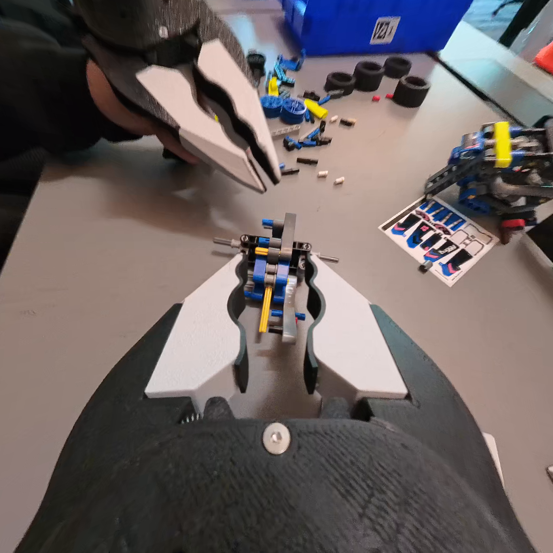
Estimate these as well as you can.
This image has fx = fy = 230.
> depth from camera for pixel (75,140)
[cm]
It's roughly 23.3cm from the lens.
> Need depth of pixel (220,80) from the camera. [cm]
15.9cm.
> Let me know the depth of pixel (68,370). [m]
Roughly 0.152m from the viewpoint.
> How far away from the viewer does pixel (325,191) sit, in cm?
24.4cm.
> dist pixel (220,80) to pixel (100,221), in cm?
They're about 15.9cm apart.
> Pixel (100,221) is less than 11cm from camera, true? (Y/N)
N
